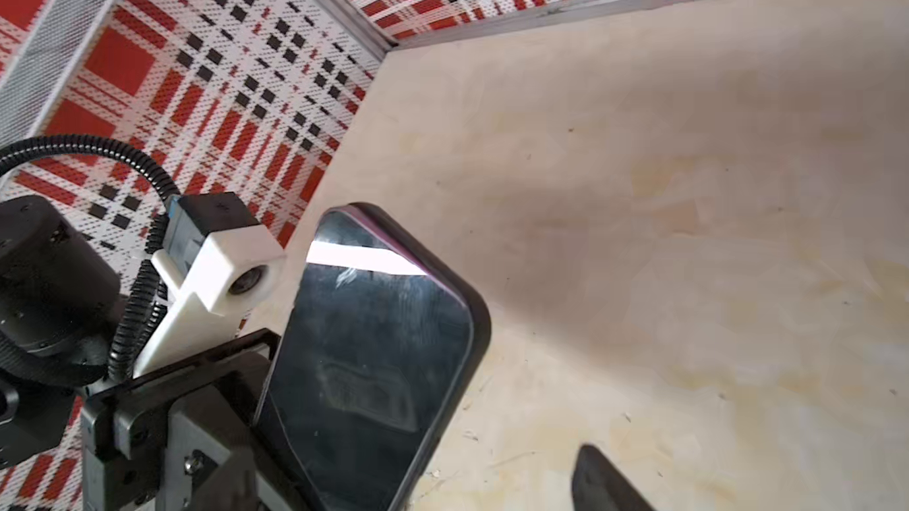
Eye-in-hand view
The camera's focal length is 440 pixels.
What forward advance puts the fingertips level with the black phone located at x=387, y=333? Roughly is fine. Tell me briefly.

0.06 metres or so.

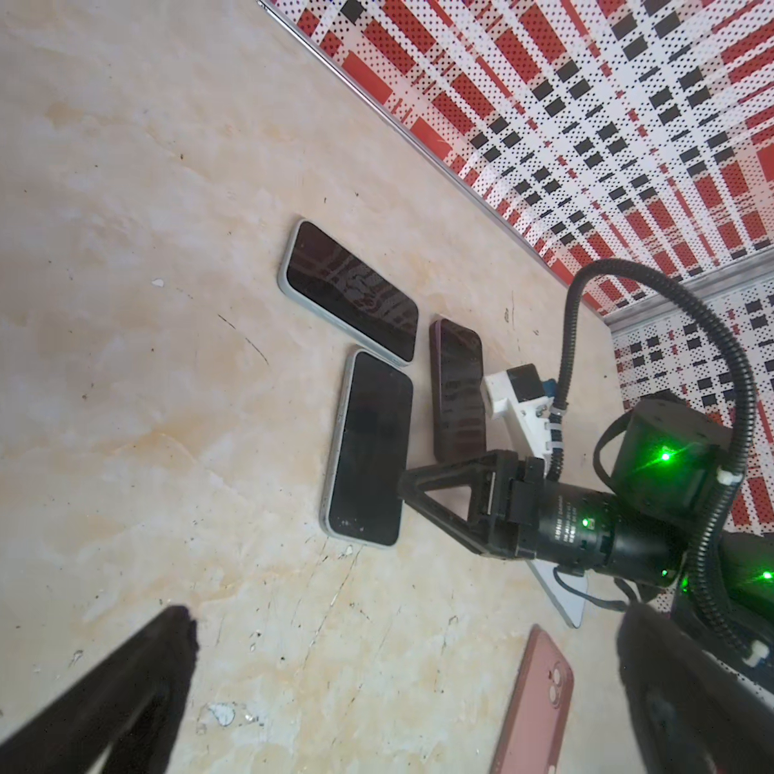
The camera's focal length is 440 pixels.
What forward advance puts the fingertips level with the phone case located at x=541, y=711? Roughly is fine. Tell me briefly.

0.19 metres or so.

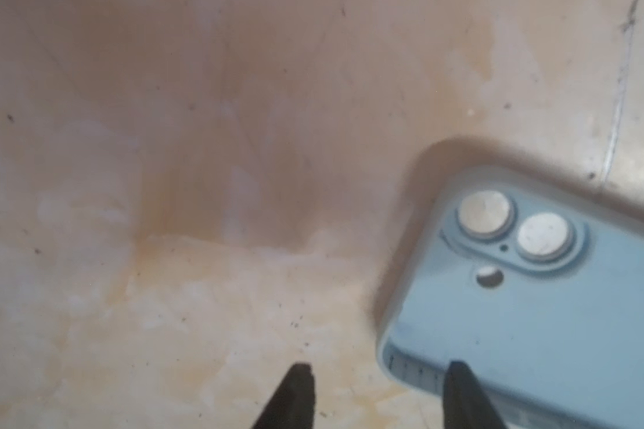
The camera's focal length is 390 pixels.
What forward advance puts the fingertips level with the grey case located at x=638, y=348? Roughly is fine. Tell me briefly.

0.02 metres or so.

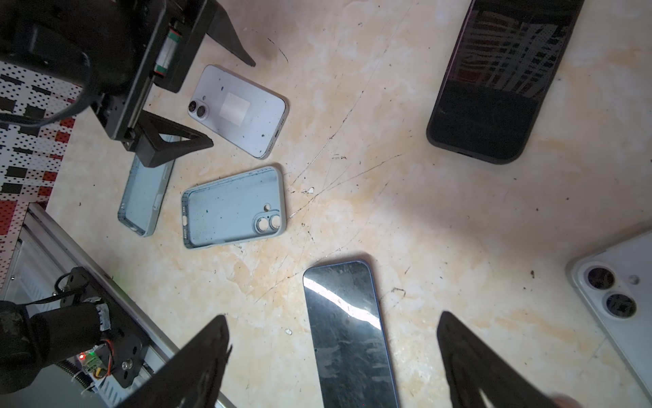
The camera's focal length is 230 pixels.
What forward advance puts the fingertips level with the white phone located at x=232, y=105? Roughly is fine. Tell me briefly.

0.24 metres or so.

